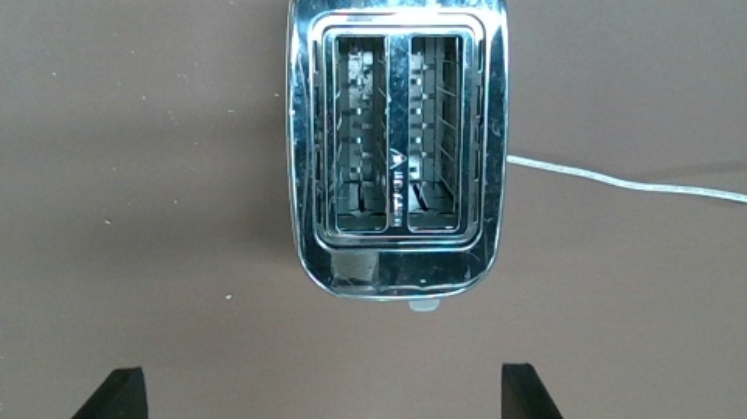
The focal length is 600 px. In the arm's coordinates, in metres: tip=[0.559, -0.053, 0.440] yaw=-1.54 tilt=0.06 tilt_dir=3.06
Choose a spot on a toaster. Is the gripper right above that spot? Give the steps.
Toaster: at (396, 148)
Where the gripper would land: (348, 170)
Gap right in the image ~ 0.036 m
Gap up in the image ~ 0.021 m
Image right, in the arm's axes = (cos(yaw), sin(yaw)) = (cos(-1.54), sin(-1.54)) = (0.031, -1.000)
Image up, in the arm's axes = (-sin(yaw), cos(yaw)) = (1.000, 0.031)
Move = gap right * image right + gap up * image up = 0.036 * (0.031, -1.000) + 0.021 * (1.000, 0.031) = (0.022, -0.035) m
Target = tip + move = (0.559, -0.053) + (0.022, -0.035) = (0.581, -0.088) m
Distance to move = sqrt(0.022**2 + (-0.035)**2) = 0.041 m
Lined up (within 0.02 m)? 0.041 >= 0.02, so no
